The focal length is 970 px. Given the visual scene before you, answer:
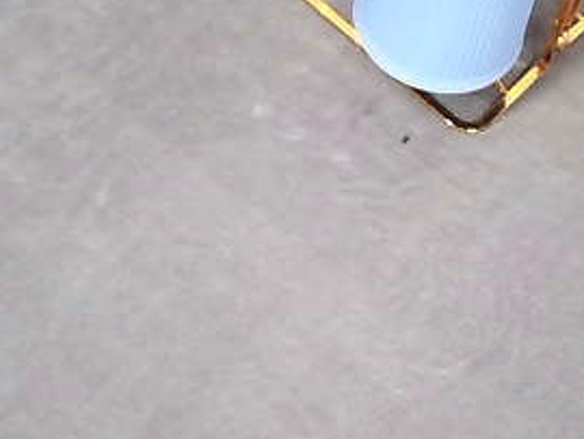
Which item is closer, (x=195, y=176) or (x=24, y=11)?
(x=195, y=176)

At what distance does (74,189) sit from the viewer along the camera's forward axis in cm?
47.0

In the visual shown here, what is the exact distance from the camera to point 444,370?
438 millimetres

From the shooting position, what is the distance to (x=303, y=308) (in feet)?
1.472

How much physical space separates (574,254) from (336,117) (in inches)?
5.30

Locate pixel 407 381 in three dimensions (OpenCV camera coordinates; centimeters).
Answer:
(5.2, 7.3, 43.5)

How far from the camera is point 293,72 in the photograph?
0.503 m

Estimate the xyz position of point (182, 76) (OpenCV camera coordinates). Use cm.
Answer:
(-5.5, -7.1, 49.9)

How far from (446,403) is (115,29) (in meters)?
0.252

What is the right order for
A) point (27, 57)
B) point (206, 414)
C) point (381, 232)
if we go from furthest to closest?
point (27, 57) > point (381, 232) > point (206, 414)

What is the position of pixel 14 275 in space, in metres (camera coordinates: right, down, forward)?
(-0.127, 0.026, 0.449)

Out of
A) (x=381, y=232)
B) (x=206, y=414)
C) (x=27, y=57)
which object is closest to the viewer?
(x=206, y=414)

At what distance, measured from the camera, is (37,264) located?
452 millimetres

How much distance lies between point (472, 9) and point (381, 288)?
0.430ft

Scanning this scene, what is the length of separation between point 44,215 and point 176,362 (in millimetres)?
96

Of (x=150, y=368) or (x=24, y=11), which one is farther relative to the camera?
(x=24, y=11)

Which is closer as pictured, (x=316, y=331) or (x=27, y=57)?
(x=316, y=331)

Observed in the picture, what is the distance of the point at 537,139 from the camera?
49.1 cm

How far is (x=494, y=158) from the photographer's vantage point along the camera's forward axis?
0.486 meters

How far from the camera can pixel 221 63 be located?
0.504m

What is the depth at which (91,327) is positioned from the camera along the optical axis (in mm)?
441

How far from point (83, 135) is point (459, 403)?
22.2 centimetres
